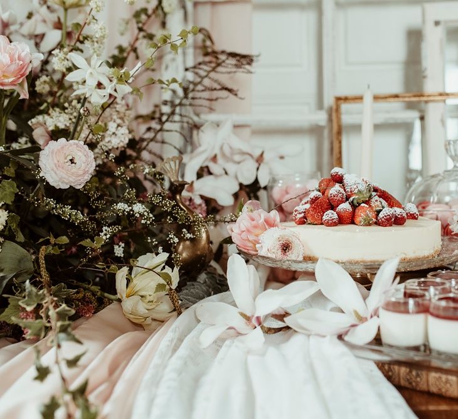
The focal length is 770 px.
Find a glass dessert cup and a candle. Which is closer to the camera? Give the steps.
Glass dessert cup: pixel (404, 319), depth ≈ 94.4 cm
Candle: pixel (367, 135), depth ≈ 142.3 cm
Compare the depths: 94.4 < 142.3
Closer: glass dessert cup
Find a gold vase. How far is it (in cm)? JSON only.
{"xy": [197, 241], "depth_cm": 127.5}
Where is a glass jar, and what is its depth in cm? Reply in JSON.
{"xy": [290, 191], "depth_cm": 139.9}
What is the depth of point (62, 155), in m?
1.11
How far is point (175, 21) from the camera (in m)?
1.60
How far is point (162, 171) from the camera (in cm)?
128.5
